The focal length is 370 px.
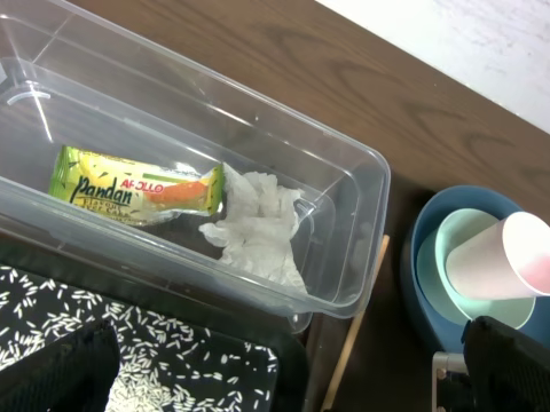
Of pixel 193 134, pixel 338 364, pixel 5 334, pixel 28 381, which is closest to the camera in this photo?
pixel 28 381

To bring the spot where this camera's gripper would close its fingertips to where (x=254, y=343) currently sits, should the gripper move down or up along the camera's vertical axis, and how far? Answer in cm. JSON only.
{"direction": "down", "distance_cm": 7.7}

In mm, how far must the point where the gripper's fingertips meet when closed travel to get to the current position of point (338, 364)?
248

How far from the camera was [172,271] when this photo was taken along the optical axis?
10.87 inches

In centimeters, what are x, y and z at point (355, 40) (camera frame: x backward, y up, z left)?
(-49.8, 22.4, -11.0)

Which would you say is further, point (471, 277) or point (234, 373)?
point (471, 277)

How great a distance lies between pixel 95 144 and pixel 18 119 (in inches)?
2.41

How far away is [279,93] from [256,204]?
16.6 cm

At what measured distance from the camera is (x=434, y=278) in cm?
32.8

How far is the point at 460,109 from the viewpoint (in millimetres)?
513

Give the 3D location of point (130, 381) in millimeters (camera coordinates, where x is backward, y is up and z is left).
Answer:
(-264, -124, 102)

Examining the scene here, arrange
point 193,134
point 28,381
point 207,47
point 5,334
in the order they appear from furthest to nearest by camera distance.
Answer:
point 207,47 > point 193,134 > point 5,334 > point 28,381

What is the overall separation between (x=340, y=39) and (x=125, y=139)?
313 millimetres

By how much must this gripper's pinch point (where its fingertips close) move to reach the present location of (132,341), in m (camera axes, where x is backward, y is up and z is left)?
(-0.179, -0.065, 0.107)

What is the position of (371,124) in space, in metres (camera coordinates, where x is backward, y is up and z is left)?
(-0.446, 0.099, -0.117)

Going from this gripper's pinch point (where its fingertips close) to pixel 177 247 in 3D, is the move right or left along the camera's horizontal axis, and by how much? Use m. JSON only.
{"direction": "left", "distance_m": 0.058}

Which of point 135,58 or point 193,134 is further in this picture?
point 193,134

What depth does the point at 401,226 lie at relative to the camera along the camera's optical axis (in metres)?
0.398

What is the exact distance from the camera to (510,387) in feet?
0.252

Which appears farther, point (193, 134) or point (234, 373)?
point (193, 134)

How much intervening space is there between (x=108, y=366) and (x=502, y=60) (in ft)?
1.917

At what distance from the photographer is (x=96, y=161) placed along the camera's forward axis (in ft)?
0.974

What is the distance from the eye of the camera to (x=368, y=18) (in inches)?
19.87

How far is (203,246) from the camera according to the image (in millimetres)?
302

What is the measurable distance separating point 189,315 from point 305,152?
159mm

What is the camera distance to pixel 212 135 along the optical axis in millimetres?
337

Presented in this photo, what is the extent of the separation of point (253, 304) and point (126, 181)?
0.144 meters
